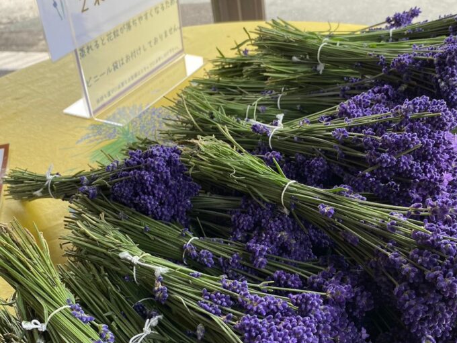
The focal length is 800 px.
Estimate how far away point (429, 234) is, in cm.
61.5
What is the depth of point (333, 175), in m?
0.772
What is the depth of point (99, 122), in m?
1.065
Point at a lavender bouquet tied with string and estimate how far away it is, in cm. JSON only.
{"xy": [119, 183], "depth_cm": 74.8}
